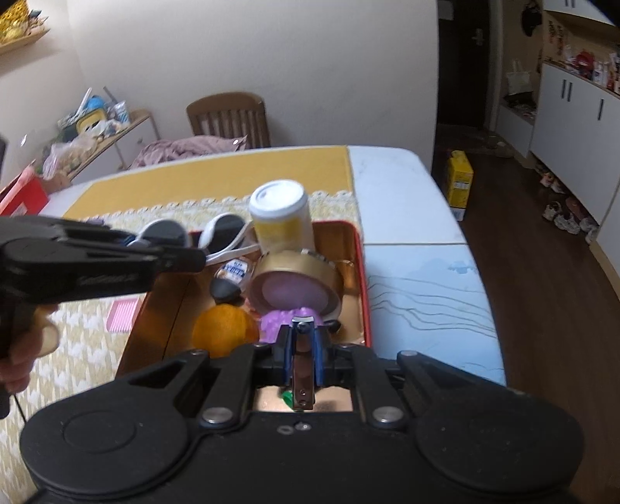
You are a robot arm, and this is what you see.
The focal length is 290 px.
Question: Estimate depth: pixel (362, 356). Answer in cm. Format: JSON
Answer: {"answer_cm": 9.1}

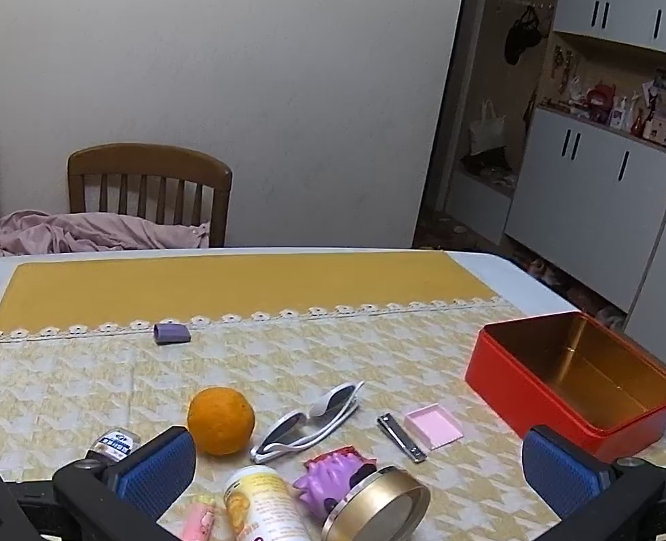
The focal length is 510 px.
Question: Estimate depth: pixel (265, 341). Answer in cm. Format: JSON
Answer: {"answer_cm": 54.6}

